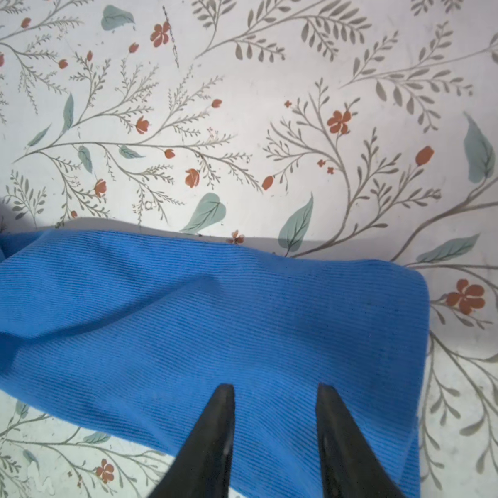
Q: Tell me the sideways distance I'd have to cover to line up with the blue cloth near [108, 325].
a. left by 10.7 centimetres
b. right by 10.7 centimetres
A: a. left by 10.7 centimetres
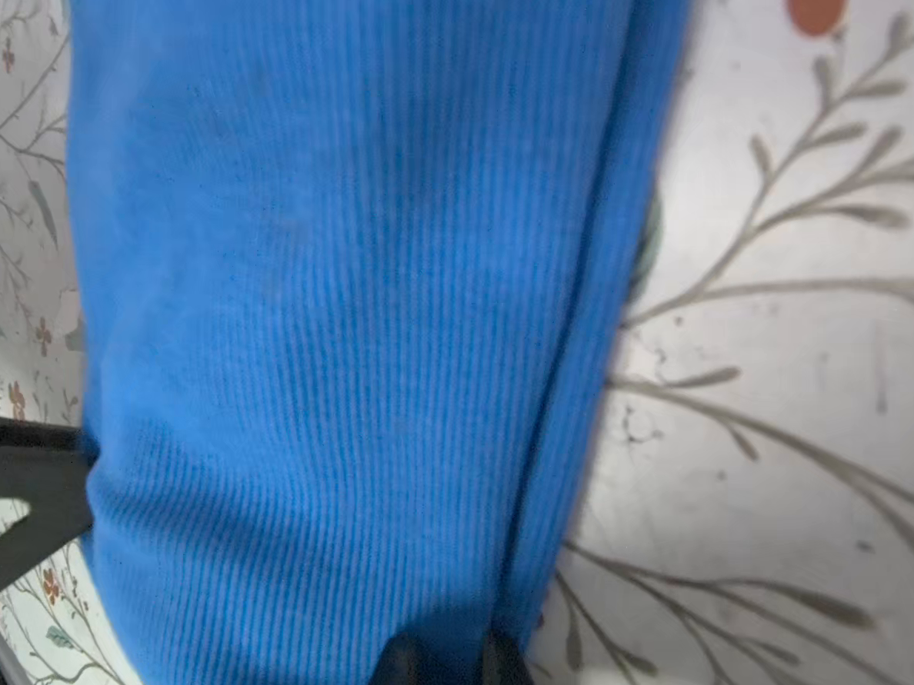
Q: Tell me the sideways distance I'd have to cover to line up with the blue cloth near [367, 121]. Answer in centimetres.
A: left by 1.1 centimetres
